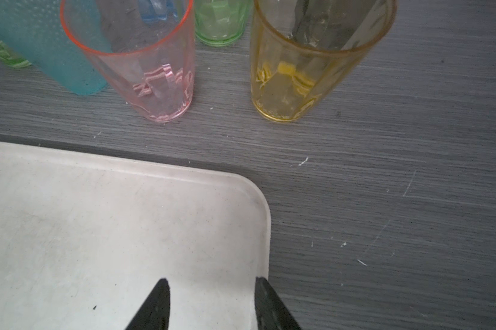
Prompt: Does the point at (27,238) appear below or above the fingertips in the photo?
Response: above

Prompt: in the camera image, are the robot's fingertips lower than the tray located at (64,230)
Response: yes

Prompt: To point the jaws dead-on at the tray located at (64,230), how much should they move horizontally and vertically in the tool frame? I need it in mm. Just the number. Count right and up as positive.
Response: [-136, -35]

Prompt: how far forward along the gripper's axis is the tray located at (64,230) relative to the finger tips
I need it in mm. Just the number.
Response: 73

